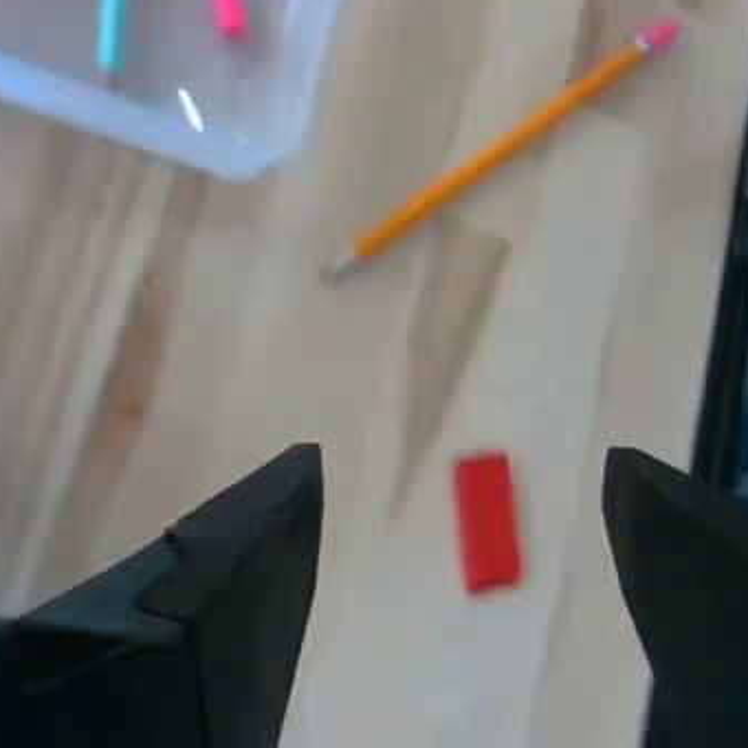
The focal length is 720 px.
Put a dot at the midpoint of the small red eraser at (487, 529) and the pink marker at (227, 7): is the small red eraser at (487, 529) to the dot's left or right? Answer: Right.
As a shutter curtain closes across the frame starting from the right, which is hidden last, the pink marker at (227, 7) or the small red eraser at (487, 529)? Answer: The pink marker.
